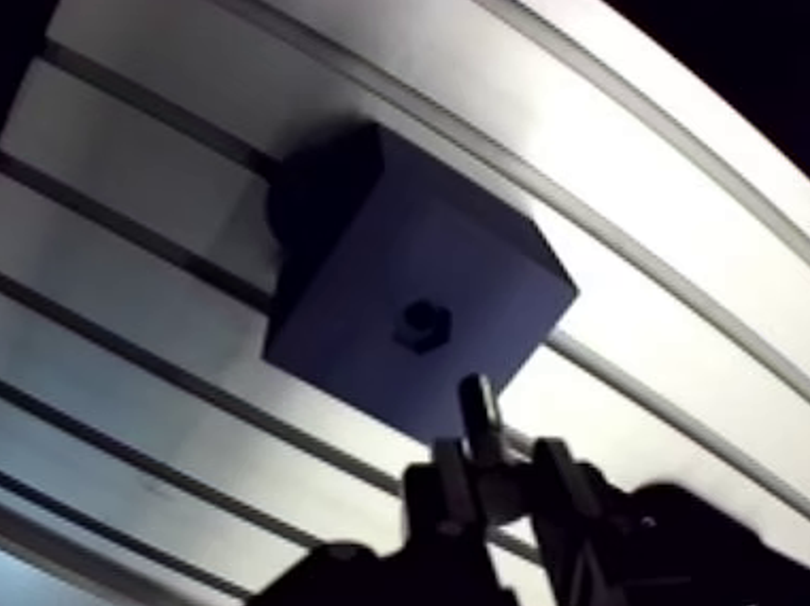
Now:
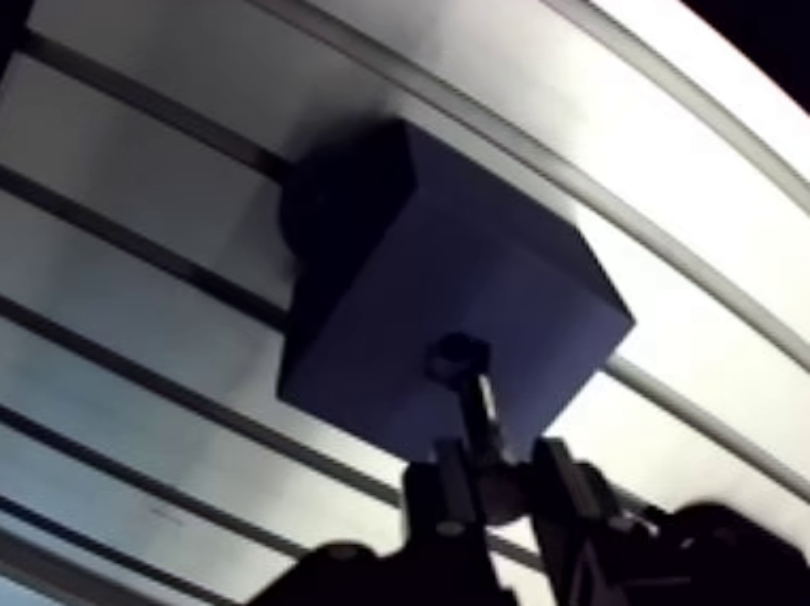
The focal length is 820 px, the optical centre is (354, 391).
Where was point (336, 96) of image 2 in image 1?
[318, 102]
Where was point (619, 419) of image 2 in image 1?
[570, 396]
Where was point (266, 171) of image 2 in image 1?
[256, 168]
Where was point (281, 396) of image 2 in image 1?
[263, 364]
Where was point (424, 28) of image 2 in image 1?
[395, 41]
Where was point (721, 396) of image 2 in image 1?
[672, 379]
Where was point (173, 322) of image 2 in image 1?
[168, 305]
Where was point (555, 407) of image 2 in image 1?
[506, 374]
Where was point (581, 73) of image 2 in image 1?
[535, 81]
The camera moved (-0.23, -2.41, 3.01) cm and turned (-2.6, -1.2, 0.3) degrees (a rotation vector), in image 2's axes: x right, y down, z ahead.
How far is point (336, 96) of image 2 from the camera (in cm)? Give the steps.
Same point in image 1: (318, 102)
Lens distortion: too large to triangulate
Estimated depth: about 25.4 cm
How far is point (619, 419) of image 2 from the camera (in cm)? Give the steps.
Same point in image 1: (570, 396)
Lens distortion: too large to triangulate
Estimated depth: about 32.3 cm
